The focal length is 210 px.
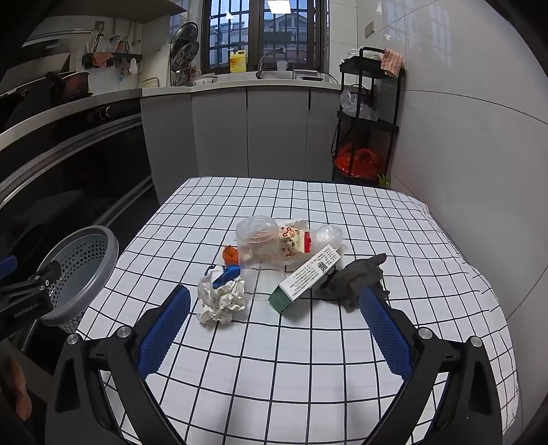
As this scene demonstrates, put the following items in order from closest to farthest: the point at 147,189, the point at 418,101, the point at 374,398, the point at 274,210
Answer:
the point at 374,398 → the point at 274,210 → the point at 418,101 → the point at 147,189

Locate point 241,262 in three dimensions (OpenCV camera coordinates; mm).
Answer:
(-41, 35, 253)

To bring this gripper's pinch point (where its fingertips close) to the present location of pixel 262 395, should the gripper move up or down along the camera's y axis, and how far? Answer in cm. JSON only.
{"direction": "down", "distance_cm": 12.9}

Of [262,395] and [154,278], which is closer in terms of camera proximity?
[262,395]

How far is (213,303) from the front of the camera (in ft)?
0.725

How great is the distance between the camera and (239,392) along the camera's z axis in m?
0.170

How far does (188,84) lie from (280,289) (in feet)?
5.675

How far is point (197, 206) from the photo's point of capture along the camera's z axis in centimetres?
47.4

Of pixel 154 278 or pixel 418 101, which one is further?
pixel 418 101

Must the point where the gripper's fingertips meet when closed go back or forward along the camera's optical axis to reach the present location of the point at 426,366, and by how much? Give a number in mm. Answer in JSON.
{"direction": "back", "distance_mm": 83}

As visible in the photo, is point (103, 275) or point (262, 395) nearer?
point (262, 395)

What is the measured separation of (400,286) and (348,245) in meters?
0.121

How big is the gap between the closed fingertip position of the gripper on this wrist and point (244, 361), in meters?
0.131

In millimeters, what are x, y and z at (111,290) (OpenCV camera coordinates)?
(-267, 93, 259)

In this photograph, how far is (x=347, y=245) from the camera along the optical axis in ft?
1.192

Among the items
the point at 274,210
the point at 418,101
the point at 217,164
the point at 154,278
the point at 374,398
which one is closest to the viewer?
the point at 374,398

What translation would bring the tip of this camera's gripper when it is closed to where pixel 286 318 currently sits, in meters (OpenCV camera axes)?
(0.013, 0.070, 0.119)

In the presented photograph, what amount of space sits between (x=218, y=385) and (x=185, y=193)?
18.95 inches

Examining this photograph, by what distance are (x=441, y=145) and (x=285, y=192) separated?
517 millimetres

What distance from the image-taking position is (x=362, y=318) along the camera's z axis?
0.244 metres

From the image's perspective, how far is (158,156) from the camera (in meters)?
0.844

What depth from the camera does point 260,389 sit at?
174 mm

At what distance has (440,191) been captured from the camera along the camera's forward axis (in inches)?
19.14

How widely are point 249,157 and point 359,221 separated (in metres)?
0.990

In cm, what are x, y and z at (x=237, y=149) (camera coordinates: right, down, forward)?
(-23.4, -51.9, 121.8)

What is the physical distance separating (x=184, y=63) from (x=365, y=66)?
139.5 cm

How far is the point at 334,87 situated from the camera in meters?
0.920
